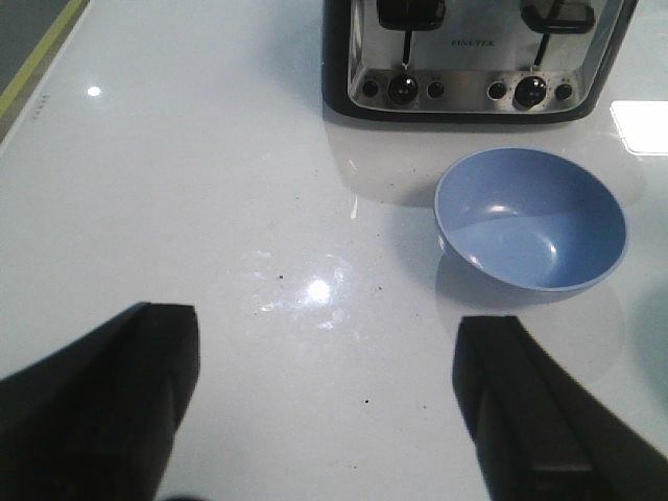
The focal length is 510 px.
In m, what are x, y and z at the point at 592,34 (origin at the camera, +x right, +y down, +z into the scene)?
(0.211, -0.157, 0.423)

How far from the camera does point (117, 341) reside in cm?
9.3

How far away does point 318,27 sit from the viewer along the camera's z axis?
621mm

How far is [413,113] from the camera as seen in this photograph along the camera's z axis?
18.93 inches

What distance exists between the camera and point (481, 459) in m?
0.092

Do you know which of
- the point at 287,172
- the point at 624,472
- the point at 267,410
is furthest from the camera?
the point at 287,172

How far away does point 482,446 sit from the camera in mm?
91

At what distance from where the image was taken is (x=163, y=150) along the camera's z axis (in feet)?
1.618

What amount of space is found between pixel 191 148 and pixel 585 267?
357mm

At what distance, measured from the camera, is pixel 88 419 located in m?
0.077

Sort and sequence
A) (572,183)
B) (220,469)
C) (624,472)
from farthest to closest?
(572,183) → (220,469) → (624,472)

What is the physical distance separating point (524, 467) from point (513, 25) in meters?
0.418

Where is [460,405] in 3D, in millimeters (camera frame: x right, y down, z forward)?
(26, 37, 106)

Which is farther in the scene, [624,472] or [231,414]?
[231,414]

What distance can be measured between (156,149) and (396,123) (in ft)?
0.773

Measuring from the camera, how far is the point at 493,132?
50.2 centimetres

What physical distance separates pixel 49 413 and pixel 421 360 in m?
0.310

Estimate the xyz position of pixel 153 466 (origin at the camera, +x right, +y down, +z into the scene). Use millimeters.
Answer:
(-29, 38, 83)

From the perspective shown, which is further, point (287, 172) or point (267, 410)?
point (287, 172)

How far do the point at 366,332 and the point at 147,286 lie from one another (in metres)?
0.173

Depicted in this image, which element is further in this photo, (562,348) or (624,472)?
(562,348)

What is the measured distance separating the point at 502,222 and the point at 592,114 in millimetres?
181

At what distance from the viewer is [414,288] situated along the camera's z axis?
1.294 feet
